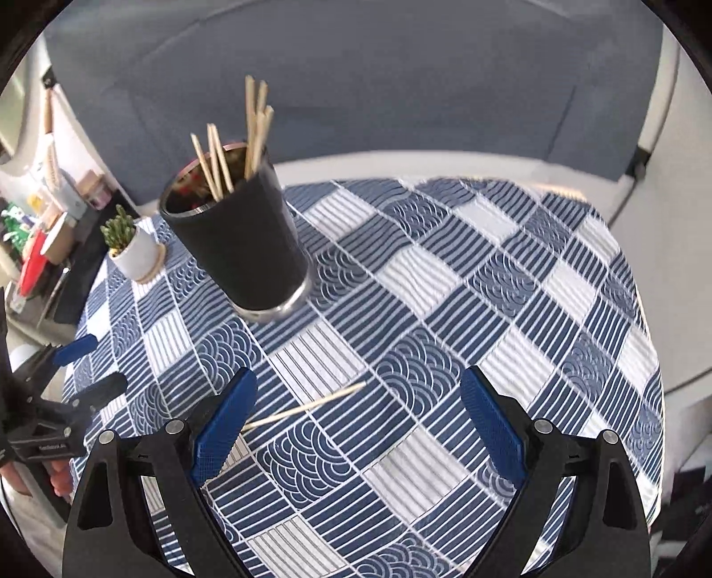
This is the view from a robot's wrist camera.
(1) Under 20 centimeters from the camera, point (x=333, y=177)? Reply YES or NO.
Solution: NO
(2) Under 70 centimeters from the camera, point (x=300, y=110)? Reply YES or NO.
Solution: YES
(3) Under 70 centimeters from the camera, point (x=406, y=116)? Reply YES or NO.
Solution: YES
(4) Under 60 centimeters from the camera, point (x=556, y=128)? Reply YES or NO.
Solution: YES
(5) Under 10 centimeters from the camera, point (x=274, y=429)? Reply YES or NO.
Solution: NO
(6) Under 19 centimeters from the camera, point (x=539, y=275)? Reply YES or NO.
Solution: NO
